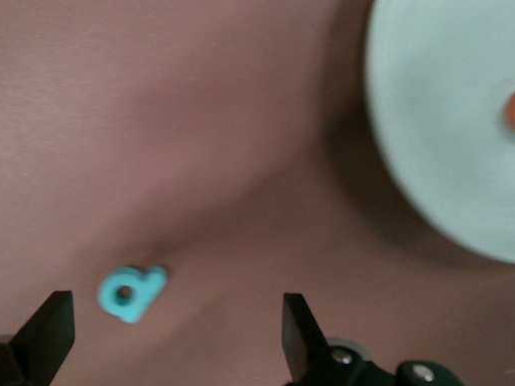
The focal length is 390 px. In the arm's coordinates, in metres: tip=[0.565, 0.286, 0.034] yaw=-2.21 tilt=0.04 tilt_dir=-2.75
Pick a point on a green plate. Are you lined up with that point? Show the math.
Green plate: at (447, 44)
Where the gripper would land: (182, 266)
Error right in the picture ≈ 0.131 m
Error up in the picture ≈ 0.111 m
Picture right, in the arm's axes = (cos(yaw), sin(yaw)) = (cos(-2.21), sin(-2.21)) = (-0.597, -0.803)
Picture up, in the arm's axes = (-sin(yaw), cos(yaw)) = (0.803, -0.597)
Move = error right × picture right + error up × picture up = 0.131 × (-0.597, -0.803) + 0.111 × (0.803, -0.597) = (0.011, -0.171) m
Target = tip + move = (0.565, 0.286) + (0.011, -0.171) = (0.576, 0.115) m
Length of the move = √(0.011² + (-0.171)²) = 0.171 m
Lined up (within 0.02 m)? 0.171 ≥ 0.02, so no
